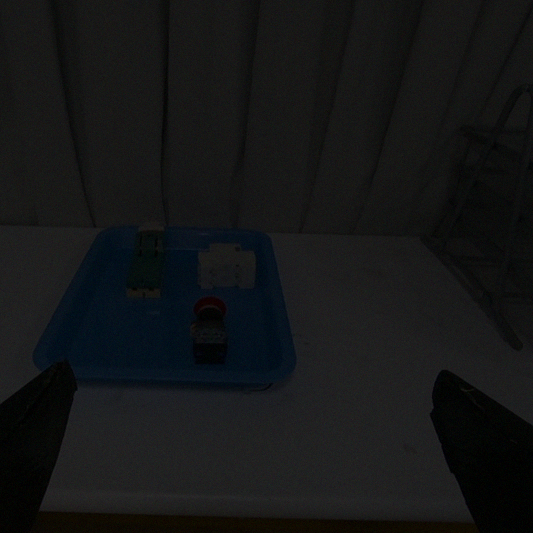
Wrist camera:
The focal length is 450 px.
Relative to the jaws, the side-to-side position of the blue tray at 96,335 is 0.133 m left.
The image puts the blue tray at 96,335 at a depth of 0.509 m.
